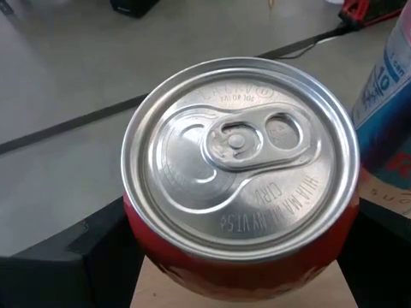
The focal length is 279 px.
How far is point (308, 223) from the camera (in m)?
0.062
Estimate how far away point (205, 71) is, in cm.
8.2
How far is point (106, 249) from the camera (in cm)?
6.7
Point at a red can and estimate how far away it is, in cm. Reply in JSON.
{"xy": [239, 201], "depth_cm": 6.4}
